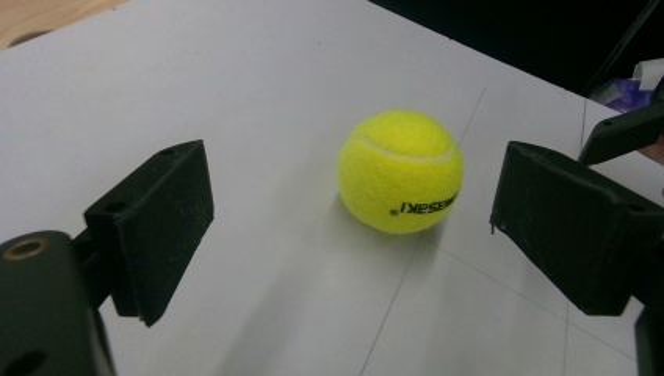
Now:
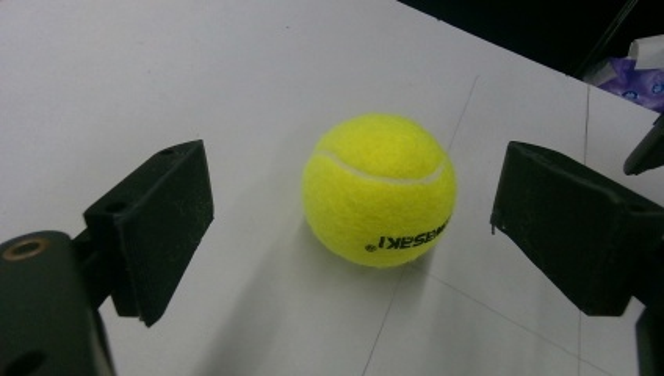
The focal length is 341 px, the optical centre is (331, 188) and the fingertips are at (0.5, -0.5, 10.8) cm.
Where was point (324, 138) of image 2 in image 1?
[357, 128]
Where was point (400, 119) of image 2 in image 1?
[418, 114]
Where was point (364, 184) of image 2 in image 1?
[390, 160]
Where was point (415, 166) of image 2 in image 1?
[431, 148]
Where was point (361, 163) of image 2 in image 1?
[389, 144]
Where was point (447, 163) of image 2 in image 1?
[456, 149]
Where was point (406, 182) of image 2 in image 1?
[423, 159]
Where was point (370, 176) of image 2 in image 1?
[395, 154]
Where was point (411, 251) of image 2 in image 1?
[425, 218]
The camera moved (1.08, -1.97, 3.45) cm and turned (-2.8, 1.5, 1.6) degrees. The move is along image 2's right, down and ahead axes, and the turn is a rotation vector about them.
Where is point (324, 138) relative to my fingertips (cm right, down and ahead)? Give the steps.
Same point in image 1: (357, 128)
Lens distortion: small
Without the rotation = (357, 128) rotated by (2.8, -1.5, -1.6) degrees = (346, 110)
Disparity in y = 110 - 138 = -28 px
Pixels from centre = 110 - 188 = -78 px
Depth = (focal length · move down - pixels from centre · move ahead) / disparity = (341 · (-1.97) - (-78) · 3.45) / (-28) = (-671.77 - (-269.1)) / (-28) = -402.67 / (-28) = 14.4 cm
Right of the camera = (x - centre x) · depth / focal length = (324 - 331) · 14.4 / 341 = -0.3 cm
Down from the camera = (y - centre y) · depth / focal length = (138 - 188) · 14.4 / 341 = -2.1 cm
From the fingertips = (right, down, depth) - fingertips = (-0.3, -2.1, 14.4) - (0.5, -0.5, 10.8) = (-0.8, -1.6, 3.6) cm
Is that point where the fingertips would close? no
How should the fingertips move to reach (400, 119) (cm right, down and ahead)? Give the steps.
Same point in image 1: (418, 114)
Lens distortion: small
Without the rotation = (418, 114) rotated by (2.8, -1.5, -1.6) degrees = (407, 95)
Disparity in y = 95 - 119 = -24 px
Pixels from centre = 95 - 188 = -93 px
Depth = (focal length · move down - pixels from centre · move ahead) / disparity = (341 · (-1.97) - (-93) · 3.45) / (-24) = (-671.77 - (-320.85)) / (-24) = -350.92 / (-24) = 14.6 cm
Right of the camera = (x - centre x) · depth / focal length = (400 - 331) · 14.6 / 341 = 3.0 cm
Down from the camera = (y - centre y) · depth / focal length = (119 - 188) · 14.6 / 341 = -3.0 cm
From the fingertips = (right, down, depth) - fingertips = (3.0, -3.0, 14.6) - (0.5, -0.5, 10.8) = (2.5, -2.5, 3.8) cm
Is that point where the fingertips would close? no
